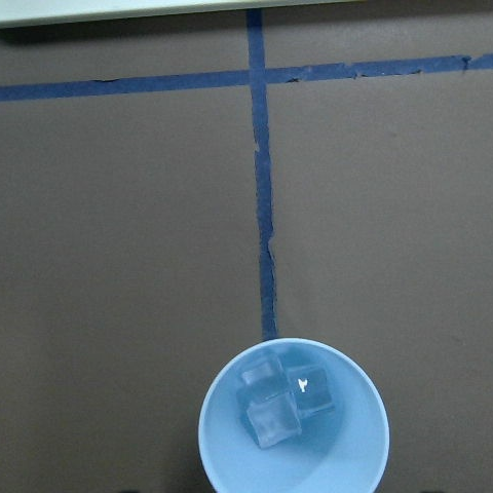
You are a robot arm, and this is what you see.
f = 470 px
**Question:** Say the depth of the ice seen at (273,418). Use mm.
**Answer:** 260

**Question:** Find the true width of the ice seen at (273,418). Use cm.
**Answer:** 2.5

